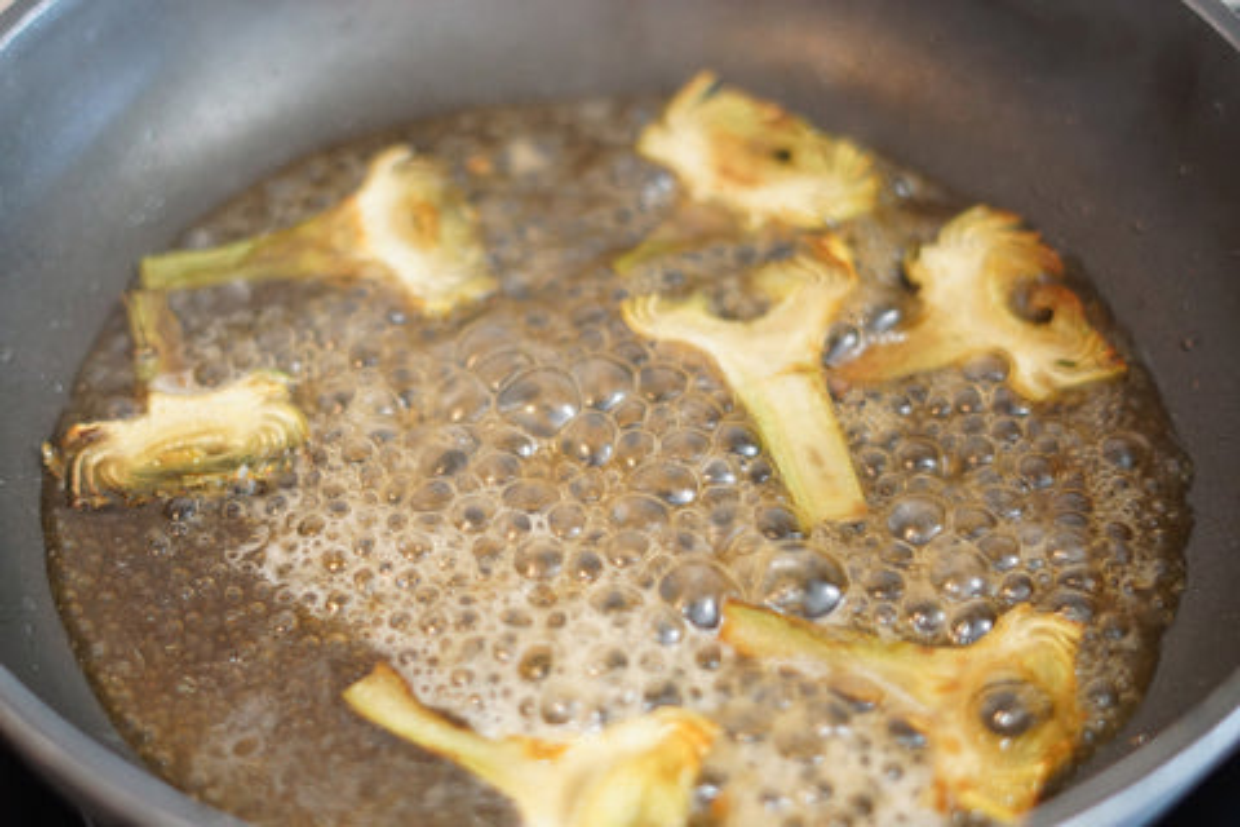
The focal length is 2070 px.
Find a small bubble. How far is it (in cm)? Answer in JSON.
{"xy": [541, 401], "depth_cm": 40.0}
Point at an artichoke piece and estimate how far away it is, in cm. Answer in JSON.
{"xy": [360, 241], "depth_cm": 43.0}
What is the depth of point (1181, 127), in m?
0.415
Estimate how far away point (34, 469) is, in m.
0.394
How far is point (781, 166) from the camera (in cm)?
44.6
